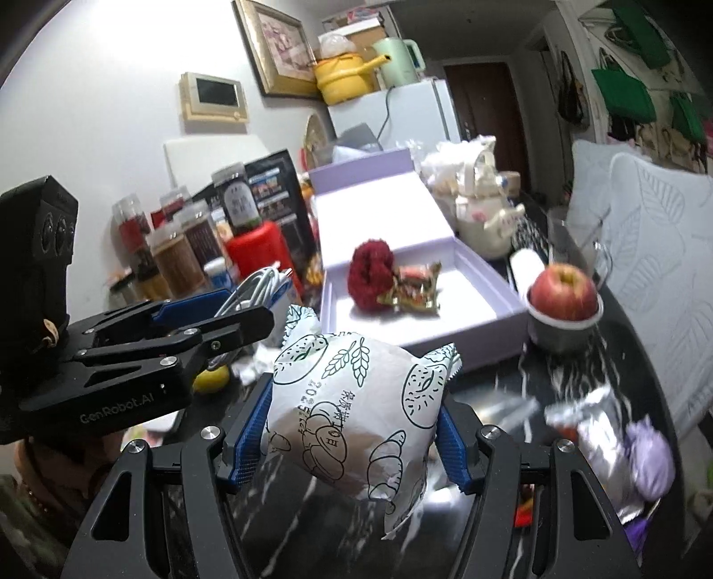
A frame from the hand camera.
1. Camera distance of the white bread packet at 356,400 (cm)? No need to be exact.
The white bread packet at 356,400 sits 8 cm from the camera.
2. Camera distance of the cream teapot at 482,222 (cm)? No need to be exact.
The cream teapot at 482,222 sits 38 cm from the camera.
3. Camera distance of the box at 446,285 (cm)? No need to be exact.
The box at 446,285 sits 40 cm from the camera.
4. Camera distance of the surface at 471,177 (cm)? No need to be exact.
The surface at 471,177 sits 36 cm from the camera.
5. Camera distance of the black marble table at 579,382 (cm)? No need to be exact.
The black marble table at 579,382 sits 20 cm from the camera.
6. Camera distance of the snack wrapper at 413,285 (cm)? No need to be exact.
The snack wrapper at 413,285 sits 36 cm from the camera.
